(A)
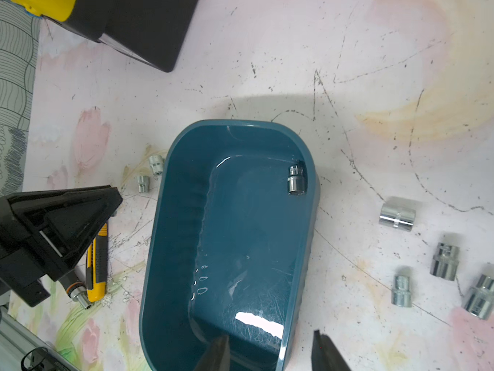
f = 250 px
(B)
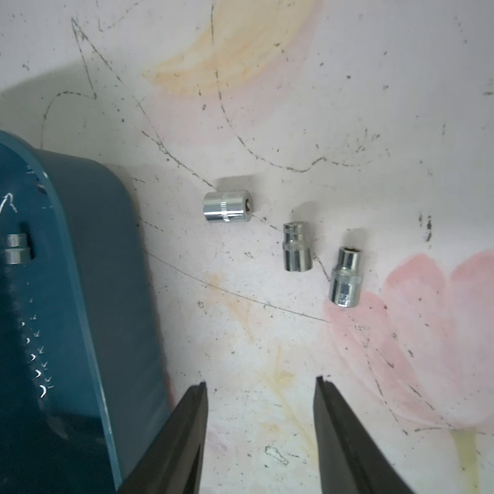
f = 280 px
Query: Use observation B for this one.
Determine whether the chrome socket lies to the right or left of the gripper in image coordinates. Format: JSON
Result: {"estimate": "left"}
